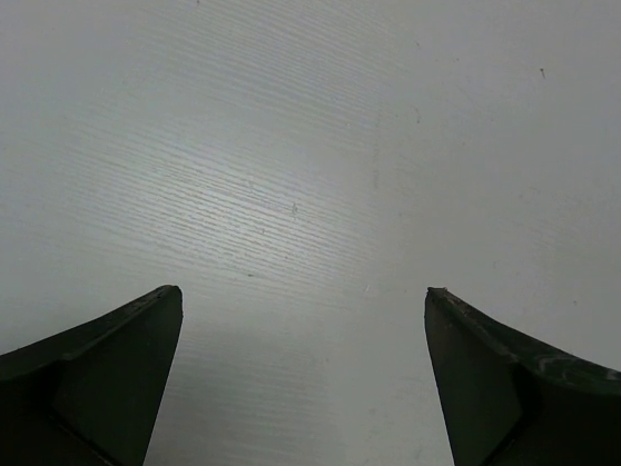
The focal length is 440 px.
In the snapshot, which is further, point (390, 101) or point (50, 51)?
point (390, 101)

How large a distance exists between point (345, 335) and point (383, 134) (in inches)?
5.70

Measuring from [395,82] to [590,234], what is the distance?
0.220 meters

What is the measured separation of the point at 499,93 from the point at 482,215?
10.3 centimetres

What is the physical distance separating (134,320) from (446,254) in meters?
0.257

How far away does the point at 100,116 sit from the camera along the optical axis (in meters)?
0.254

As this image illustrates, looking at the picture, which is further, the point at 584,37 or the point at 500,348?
the point at 584,37

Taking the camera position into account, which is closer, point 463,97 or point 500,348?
point 500,348

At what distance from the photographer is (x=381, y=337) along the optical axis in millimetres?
298

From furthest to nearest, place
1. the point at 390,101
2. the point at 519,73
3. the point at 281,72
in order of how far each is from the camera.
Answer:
the point at 519,73 → the point at 390,101 → the point at 281,72

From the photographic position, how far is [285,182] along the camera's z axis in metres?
0.287

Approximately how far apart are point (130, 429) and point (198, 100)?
21.2cm

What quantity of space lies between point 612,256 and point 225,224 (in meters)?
0.342

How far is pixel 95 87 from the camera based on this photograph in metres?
0.255

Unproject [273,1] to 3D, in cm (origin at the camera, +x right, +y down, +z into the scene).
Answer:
(-2.5, -15.6, 29.8)

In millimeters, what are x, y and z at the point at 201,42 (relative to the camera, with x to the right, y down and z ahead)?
(-68, -120, 279)

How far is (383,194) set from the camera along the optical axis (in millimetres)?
310

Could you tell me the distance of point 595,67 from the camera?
0.399 m

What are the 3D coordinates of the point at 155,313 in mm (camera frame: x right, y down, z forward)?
(-45, 23, 127)

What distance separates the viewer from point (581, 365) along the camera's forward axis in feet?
0.256

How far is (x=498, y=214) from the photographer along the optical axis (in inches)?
13.51

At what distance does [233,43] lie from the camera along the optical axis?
286 mm

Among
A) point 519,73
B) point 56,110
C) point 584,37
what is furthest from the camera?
point 584,37
